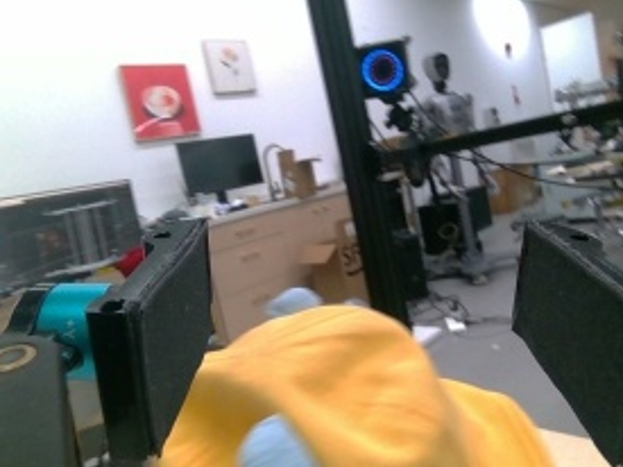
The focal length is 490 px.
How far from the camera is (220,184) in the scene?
11.191 ft

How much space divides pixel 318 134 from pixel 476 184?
1.407 metres

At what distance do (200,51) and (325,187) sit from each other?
53.54 inches

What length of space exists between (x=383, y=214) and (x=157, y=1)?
2.867 metres

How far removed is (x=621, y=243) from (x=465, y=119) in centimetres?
143.3

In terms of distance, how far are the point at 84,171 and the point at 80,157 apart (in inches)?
3.37

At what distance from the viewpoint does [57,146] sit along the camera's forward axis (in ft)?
9.643

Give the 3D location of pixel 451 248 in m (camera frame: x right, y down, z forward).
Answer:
(1.079, 0.114, 3.764)

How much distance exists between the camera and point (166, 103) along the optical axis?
344.3cm

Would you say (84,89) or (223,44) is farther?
(223,44)

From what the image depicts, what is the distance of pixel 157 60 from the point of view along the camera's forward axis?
339.7 cm

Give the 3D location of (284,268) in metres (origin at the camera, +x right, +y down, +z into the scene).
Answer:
(-0.177, 0.231, 3.238)

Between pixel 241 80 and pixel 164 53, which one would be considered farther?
pixel 241 80

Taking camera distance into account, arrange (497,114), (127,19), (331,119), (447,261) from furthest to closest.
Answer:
(497,114)
(447,261)
(127,19)
(331,119)

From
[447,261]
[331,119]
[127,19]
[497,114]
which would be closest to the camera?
[331,119]

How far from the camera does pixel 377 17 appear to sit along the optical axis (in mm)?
4711

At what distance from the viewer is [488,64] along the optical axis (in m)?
5.948

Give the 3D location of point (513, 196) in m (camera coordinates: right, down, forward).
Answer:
(1.790, -0.331, 4.332)

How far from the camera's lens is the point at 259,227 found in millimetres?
3144

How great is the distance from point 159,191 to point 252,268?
83.7 centimetres

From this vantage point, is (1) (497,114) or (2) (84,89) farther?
(1) (497,114)

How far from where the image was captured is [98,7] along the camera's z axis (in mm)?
3149

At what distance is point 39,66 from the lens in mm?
2899
